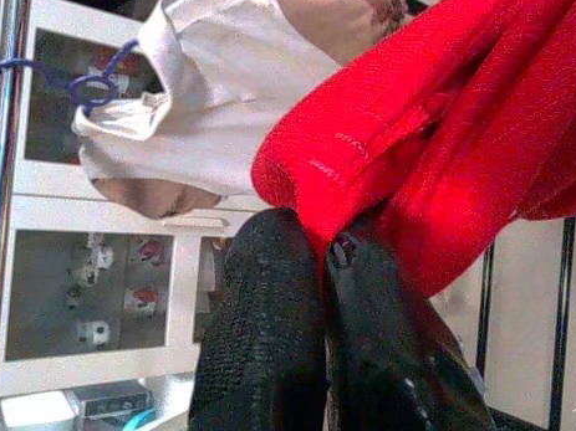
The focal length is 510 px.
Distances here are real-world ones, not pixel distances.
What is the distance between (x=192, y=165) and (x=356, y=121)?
0.473 metres

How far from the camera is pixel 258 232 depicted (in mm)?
78

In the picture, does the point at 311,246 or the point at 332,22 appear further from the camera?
the point at 332,22

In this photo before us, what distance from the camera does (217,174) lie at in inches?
22.30

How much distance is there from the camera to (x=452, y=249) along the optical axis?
0.095m

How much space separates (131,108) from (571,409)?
0.853 metres

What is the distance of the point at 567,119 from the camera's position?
3.42 inches

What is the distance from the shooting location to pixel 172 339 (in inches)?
39.51

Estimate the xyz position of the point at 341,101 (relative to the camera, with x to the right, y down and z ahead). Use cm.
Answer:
(1.0, -2.0, 9.0)

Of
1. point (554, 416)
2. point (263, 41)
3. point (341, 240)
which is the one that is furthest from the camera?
point (554, 416)

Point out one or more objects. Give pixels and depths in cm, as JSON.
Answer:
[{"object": "red cloth", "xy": [463, 118], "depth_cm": 8.9}]

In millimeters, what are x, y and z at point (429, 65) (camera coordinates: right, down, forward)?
(25, -26, 88)

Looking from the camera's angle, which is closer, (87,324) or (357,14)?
(357,14)

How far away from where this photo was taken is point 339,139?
8.7 centimetres

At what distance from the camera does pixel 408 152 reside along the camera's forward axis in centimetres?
9.3

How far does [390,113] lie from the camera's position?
0.088 meters

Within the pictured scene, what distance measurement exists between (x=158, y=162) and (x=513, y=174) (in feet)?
1.532

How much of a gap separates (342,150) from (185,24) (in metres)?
0.381
